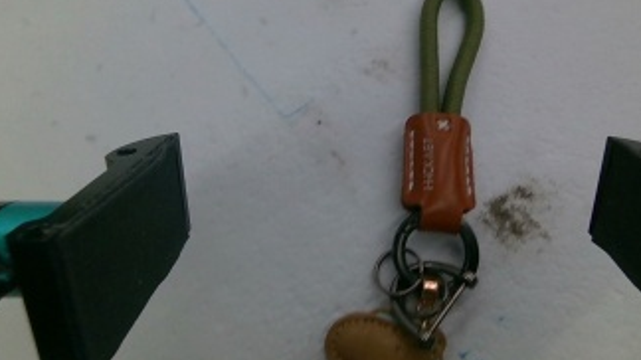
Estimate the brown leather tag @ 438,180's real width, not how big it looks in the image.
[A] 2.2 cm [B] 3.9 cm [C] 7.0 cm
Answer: A
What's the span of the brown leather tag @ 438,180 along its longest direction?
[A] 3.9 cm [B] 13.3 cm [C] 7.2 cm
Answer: A
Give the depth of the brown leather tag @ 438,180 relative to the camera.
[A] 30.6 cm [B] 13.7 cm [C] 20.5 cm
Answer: B
